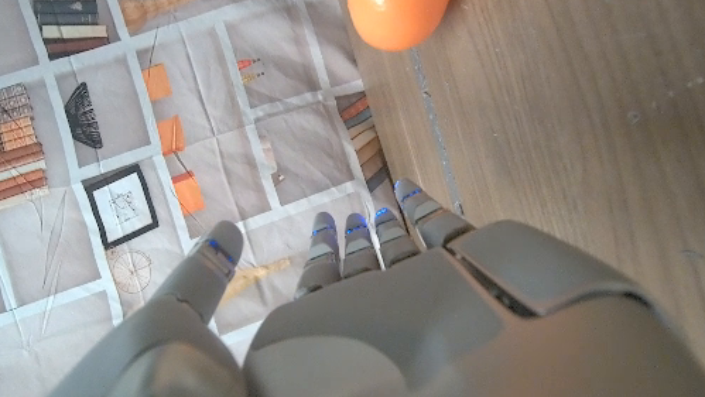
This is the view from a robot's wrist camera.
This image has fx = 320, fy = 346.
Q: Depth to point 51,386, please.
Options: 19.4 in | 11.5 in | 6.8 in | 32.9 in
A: 19.4 in
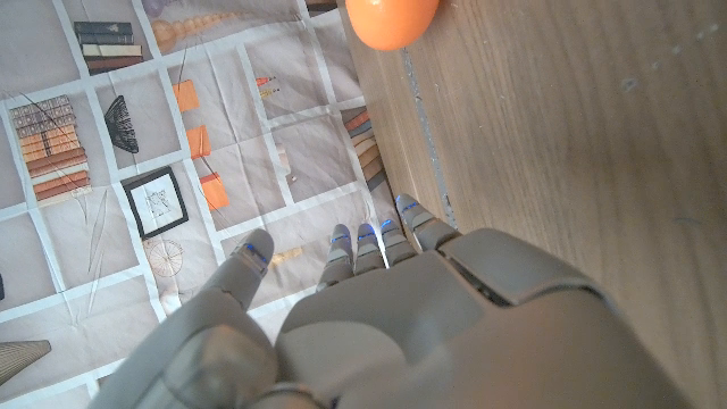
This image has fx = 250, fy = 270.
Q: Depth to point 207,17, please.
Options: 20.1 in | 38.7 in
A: 20.1 in
